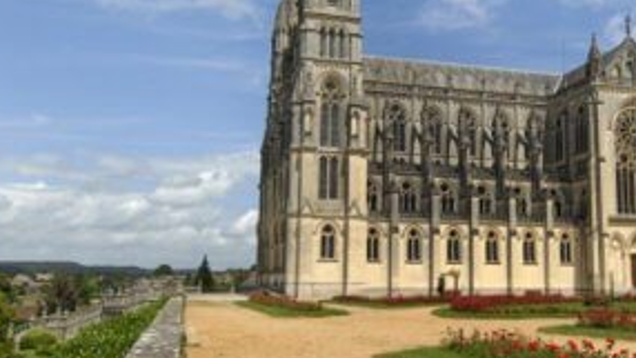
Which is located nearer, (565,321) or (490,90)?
(565,321)

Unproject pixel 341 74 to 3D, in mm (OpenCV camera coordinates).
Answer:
(1701, -7366, 60484)

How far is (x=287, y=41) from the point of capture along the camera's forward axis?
7304cm

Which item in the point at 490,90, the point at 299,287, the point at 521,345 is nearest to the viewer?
the point at 521,345

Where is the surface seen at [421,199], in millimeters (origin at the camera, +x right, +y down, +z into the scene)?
(7449, 1430, 61347)

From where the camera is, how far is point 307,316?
40492 millimetres

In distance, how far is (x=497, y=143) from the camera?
66095mm

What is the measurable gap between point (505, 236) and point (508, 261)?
68.2 inches

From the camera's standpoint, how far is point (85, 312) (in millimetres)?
52972

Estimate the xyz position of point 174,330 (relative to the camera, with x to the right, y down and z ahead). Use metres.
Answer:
(-3.21, 3.42, 20.43)

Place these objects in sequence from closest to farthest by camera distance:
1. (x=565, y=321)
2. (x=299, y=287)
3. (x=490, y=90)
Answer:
(x=565, y=321), (x=299, y=287), (x=490, y=90)

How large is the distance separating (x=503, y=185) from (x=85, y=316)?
1187 inches

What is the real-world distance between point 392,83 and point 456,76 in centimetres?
745

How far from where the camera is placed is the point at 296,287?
5676 cm

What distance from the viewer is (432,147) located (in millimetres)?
65654

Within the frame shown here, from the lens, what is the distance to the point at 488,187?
208 feet

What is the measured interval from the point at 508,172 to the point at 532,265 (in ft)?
25.0

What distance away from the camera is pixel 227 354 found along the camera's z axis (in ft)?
78.4

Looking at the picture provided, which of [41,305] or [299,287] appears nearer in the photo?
[299,287]

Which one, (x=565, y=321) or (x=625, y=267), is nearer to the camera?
(x=565, y=321)

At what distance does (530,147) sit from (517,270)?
10684 millimetres

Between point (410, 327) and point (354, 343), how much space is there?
6.50 meters

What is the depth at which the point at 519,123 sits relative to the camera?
226 feet
